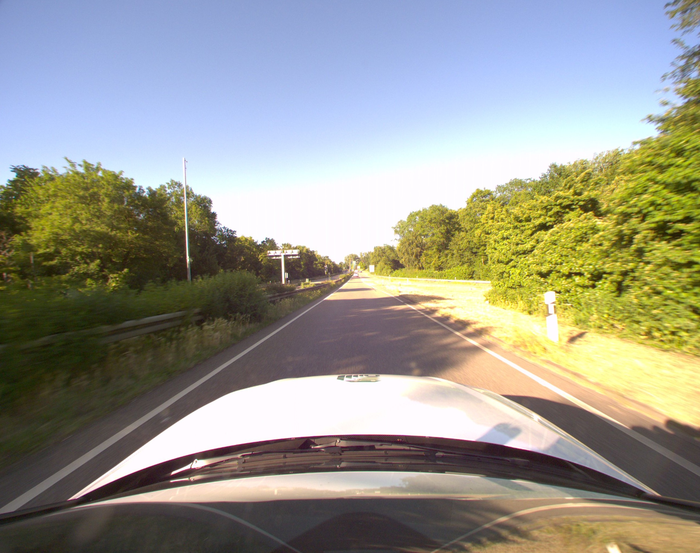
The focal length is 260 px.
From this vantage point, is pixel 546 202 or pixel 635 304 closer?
pixel 635 304

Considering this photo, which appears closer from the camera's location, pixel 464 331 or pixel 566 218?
pixel 464 331

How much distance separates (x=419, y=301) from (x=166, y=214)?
17583 millimetres

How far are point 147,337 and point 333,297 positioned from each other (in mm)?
14716

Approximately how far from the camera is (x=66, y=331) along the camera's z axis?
3524mm

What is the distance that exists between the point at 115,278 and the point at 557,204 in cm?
2492

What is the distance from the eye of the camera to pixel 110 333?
4.22 m

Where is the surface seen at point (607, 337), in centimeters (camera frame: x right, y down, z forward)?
(654, 160, 678)

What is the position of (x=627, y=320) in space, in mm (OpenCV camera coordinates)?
(7212, 1204, 6940)

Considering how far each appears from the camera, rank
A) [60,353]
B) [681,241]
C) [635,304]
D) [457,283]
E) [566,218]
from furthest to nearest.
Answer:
[457,283] → [566,218] → [635,304] → [681,241] → [60,353]

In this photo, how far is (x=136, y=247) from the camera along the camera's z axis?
16.9 metres

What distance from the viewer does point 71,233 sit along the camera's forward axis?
14284 millimetres

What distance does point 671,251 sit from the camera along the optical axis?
5.86 metres

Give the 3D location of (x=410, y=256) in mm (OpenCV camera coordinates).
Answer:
(15894, -5316, 74623)

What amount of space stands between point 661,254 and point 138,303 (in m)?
10.0

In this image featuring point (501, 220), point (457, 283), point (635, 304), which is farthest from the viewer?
point (457, 283)

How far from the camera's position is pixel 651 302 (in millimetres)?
5916

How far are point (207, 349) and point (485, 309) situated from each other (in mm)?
10471

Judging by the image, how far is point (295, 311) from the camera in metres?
12.0

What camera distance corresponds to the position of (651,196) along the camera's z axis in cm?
573

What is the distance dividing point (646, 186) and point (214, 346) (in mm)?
10238

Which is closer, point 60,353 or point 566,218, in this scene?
point 60,353

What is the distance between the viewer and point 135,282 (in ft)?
65.9
